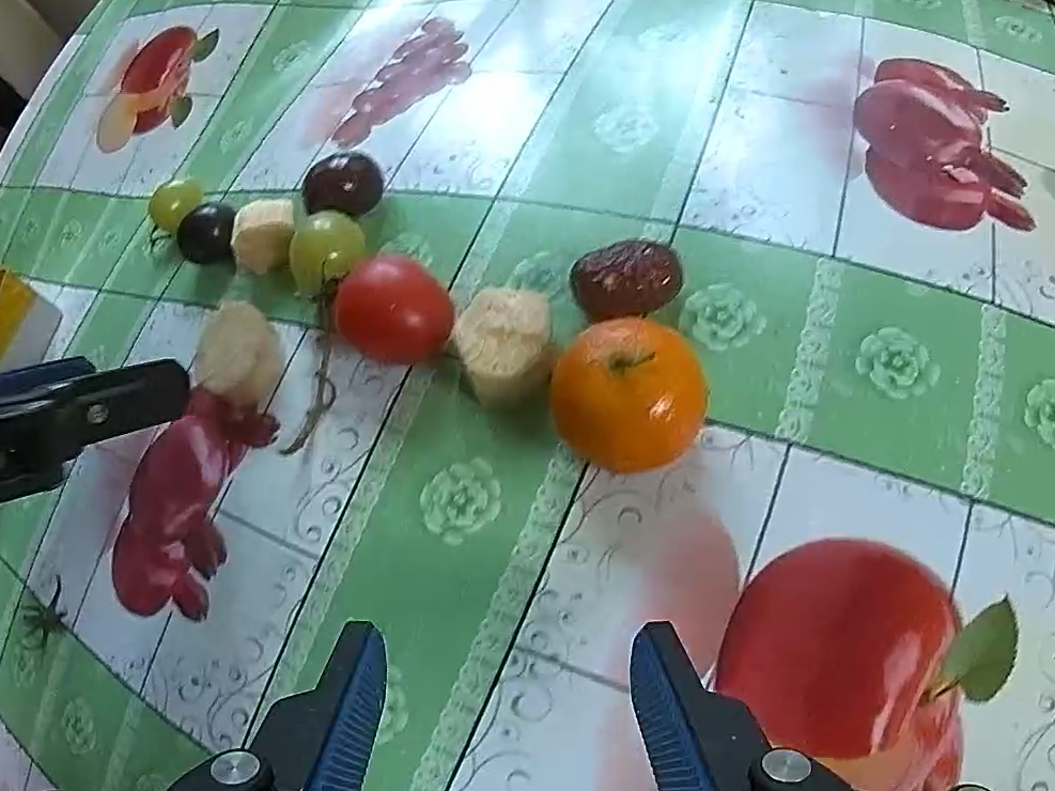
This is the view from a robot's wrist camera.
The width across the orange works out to 3.5 centimeters.
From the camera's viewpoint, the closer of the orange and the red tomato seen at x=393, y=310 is the orange.
